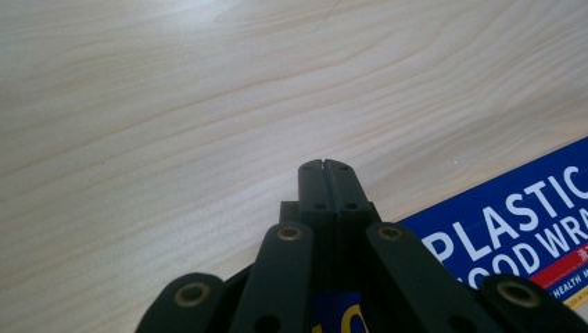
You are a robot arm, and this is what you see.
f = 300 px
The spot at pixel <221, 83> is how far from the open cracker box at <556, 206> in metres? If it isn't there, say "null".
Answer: null
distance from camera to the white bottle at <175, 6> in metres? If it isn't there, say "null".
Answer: null
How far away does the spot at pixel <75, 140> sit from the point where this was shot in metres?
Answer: 0.139 metres
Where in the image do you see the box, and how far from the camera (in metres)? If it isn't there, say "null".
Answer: <513, 229>, 0.169 metres
